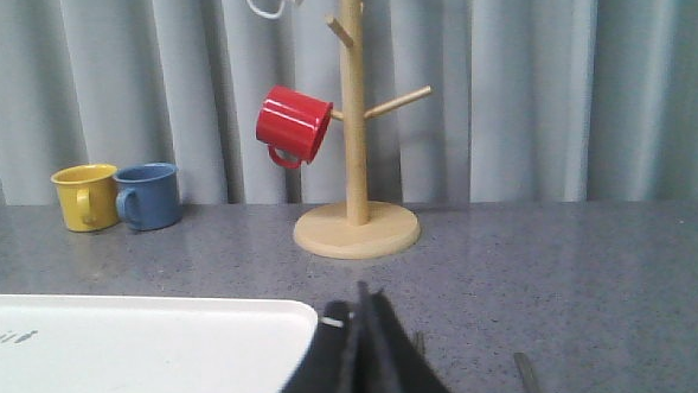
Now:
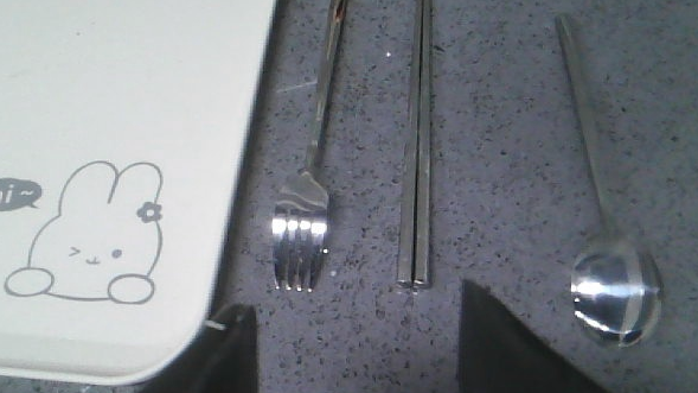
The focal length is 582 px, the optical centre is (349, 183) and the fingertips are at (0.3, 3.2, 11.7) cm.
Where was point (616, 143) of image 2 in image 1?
out of view
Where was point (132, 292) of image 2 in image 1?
out of view
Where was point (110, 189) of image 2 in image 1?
out of view
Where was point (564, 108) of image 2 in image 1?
out of view
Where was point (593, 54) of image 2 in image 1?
[543, 378]
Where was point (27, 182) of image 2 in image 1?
out of view
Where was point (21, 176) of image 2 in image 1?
out of view
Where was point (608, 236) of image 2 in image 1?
out of view
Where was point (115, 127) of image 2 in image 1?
out of view
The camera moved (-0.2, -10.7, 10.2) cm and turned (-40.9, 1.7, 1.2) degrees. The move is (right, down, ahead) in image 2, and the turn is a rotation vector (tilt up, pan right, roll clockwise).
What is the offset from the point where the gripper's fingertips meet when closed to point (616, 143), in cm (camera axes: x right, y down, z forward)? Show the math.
In image 1: out of view, so can't triangulate
Depth ≈ 28.3 cm
Right of the camera = (x − centre x) × depth ÷ focal length = (616 − 349) × 28.3 ÷ 582 = 13.0 cm
Down from the camera = (y − centre y) × depth ÷ focal length = (143 − 183) × 28.3 ÷ 582 = -1.9 cm
Offset = (right, down, depth) − fingertips = (13.0, -1.9, 28.3) − (0.3, 3.2, 11.7) = (12.7, -5.1, 16.6) cm
If I closed now, would that point be between the fingertips? no
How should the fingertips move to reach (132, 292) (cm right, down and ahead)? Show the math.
In image 1: out of view, so can't triangulate
Depth ≈ 25.5 cm
Right of the camera = (x − centre x) × depth ÷ focal length = (132 − 349) × 25.5 ÷ 582 = -9.5 cm
Down from the camera = (y − centre y) × depth ÷ focal length = (292 − 183) × 25.5 ÷ 582 = 4.8 cm
Offset = (right, down, depth) − fingertips = (-9.5, 4.8, 25.5) − (0.3, 3.2, 11.7) = (-9.8, 1.6, 13.8) cm
If I closed now, would that point be between the fingertips? no
